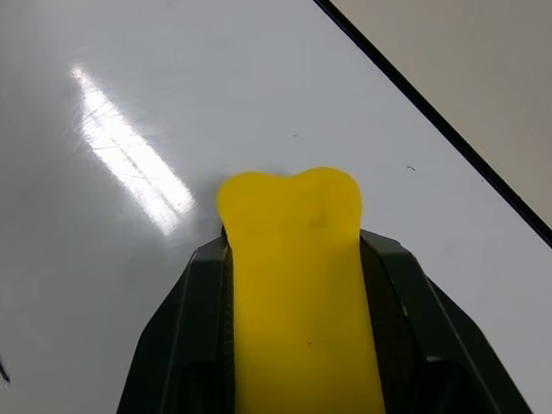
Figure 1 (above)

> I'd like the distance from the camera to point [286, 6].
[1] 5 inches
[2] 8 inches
[1] 5 inches
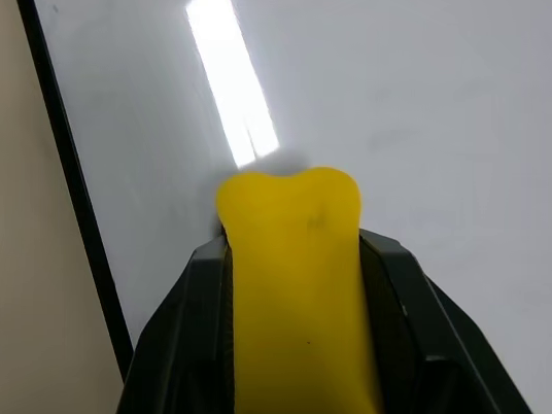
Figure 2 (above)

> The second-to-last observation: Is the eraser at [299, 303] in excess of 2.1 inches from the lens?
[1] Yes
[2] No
[1] Yes
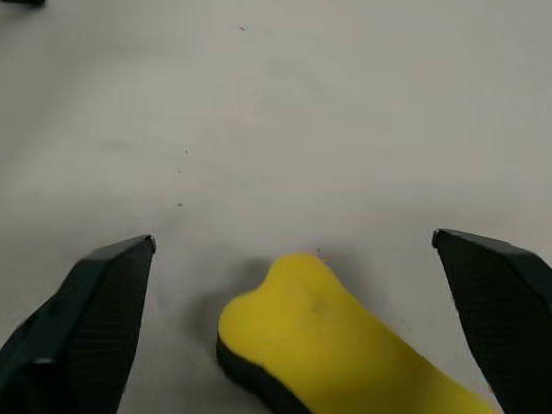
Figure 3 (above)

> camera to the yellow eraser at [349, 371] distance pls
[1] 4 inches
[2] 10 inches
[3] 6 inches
[1] 4 inches
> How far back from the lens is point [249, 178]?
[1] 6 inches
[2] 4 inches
[1] 6 inches
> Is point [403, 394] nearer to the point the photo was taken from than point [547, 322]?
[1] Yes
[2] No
[2] No
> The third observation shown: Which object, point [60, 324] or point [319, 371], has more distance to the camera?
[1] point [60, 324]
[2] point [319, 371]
[2] point [319, 371]
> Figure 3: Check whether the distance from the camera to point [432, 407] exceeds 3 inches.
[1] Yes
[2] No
[1] Yes
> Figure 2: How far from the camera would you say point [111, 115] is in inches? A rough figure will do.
4 inches.
